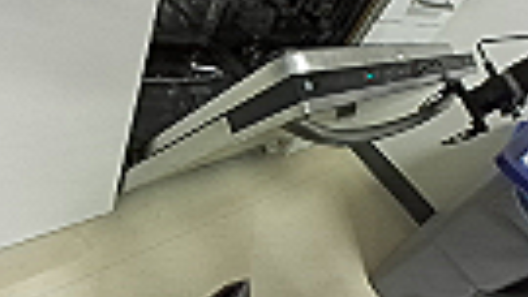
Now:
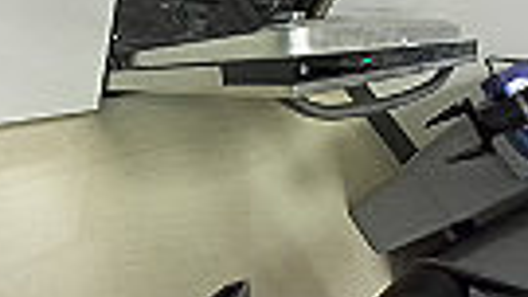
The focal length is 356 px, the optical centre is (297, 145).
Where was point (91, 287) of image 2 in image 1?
out of view
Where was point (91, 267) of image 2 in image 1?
out of view
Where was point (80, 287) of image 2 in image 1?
out of view
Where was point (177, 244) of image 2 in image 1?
out of view
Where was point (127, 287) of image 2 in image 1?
out of view
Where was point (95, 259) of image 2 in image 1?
out of view
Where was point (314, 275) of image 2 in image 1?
out of view
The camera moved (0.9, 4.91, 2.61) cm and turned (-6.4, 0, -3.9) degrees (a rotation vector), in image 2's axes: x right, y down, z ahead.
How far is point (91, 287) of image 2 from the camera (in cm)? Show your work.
In image 1: out of view, so can't triangulate
Depth ≈ 77.8 cm
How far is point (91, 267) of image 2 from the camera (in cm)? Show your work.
In image 1: out of view, so can't triangulate
Depth ≈ 81.1 cm
